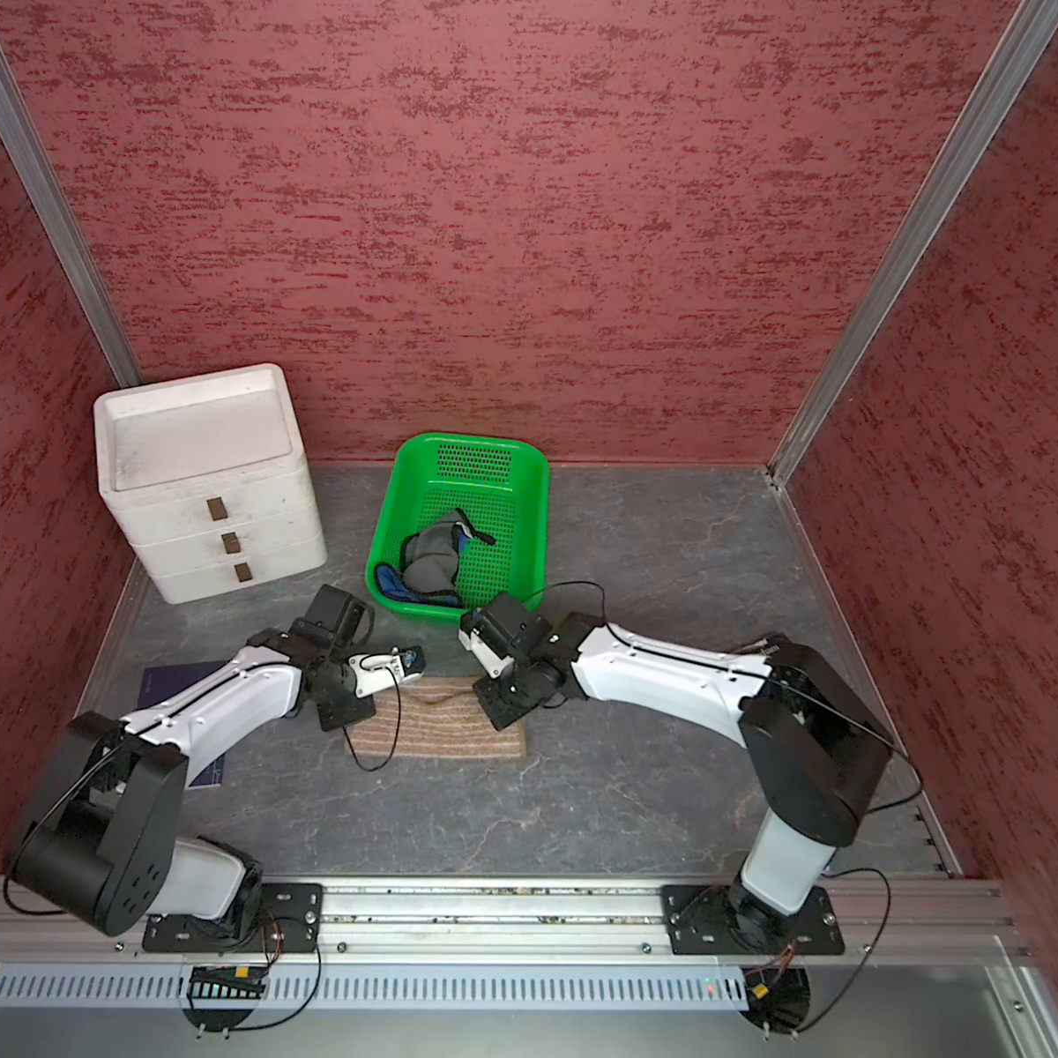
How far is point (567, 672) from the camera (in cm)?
63.8
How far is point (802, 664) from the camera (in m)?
0.497
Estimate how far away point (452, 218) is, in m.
0.896
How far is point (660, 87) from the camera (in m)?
0.775
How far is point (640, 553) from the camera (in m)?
1.114
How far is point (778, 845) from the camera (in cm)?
57.6
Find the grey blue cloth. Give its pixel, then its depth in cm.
(430, 558), 100.7 cm
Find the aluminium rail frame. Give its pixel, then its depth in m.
(927, 968), 0.770 m
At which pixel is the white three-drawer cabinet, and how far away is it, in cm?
(208, 474), 88.0 cm
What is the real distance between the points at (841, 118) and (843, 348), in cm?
35.7
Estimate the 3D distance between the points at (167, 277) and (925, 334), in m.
1.113
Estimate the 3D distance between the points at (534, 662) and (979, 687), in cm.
60.3
